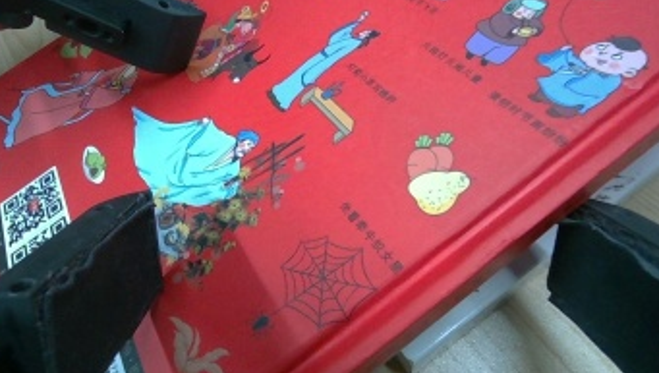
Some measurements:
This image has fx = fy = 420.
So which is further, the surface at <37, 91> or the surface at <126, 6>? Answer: The surface at <37, 91>
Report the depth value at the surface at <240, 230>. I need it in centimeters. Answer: 8.7 cm
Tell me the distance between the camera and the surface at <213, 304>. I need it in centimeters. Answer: 8.1 cm
